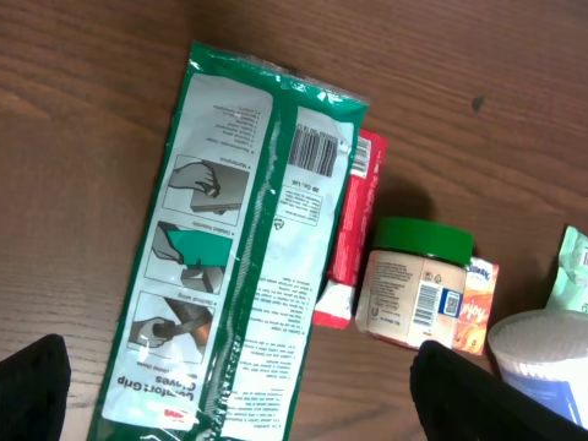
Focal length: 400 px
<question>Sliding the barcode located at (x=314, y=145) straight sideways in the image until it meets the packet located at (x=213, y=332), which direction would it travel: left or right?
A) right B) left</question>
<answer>B) left</answer>
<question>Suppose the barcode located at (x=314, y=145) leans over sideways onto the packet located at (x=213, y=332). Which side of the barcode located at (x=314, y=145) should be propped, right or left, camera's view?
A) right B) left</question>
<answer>B) left</answer>
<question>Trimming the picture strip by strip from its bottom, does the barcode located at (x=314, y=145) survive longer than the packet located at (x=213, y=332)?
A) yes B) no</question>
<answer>A) yes</answer>
